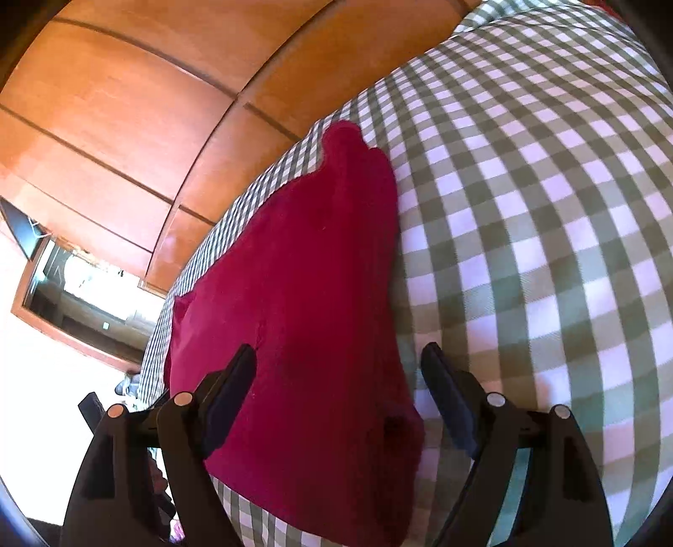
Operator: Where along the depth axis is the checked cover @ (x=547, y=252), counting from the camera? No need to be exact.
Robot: Around 4 in.
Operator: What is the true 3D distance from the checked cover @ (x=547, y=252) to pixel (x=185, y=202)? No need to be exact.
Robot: About 30 in, straight-line.
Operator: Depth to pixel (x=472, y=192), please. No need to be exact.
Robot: The camera is 5 in from pixel (x=472, y=192).
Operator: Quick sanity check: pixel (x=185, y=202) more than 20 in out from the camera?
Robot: yes
